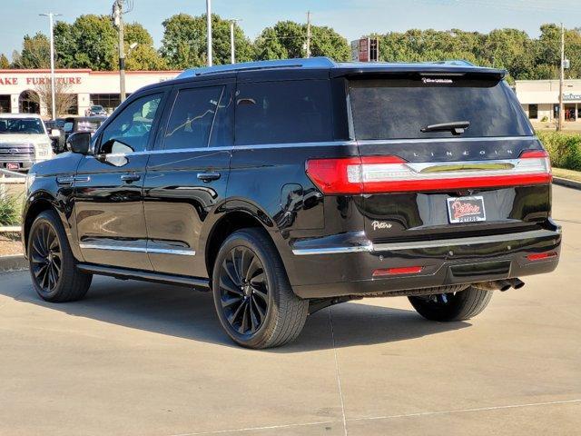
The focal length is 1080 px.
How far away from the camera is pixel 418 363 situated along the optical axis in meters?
6.89

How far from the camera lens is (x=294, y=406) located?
5.88 m

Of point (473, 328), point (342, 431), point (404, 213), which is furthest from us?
point (473, 328)

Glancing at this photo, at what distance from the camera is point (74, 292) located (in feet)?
31.6

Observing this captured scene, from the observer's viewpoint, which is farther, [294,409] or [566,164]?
[566,164]

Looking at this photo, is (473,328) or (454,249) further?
(473,328)

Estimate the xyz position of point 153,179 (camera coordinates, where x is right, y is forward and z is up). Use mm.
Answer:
(-1031, 8141, 291)

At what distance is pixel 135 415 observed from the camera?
573 centimetres

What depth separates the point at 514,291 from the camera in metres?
10.0

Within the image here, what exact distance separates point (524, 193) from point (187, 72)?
9.09 ft

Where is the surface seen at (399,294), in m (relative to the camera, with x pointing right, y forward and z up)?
(0.71, 7.03, -0.50)

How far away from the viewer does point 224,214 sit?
24.3 ft

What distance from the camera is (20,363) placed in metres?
7.12

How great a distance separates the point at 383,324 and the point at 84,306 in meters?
2.81

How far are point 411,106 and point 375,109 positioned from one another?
255 millimetres

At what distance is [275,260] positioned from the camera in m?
7.07

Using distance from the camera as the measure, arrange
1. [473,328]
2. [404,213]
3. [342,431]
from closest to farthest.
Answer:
[342,431] < [404,213] < [473,328]

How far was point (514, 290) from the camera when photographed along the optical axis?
33.1 feet

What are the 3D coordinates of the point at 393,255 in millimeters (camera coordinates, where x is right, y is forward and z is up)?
(636, 6664, -233)

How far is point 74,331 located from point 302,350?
194 cm

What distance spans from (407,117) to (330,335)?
6.09ft

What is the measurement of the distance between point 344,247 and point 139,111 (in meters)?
2.76

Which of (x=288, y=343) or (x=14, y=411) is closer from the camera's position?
(x=14, y=411)
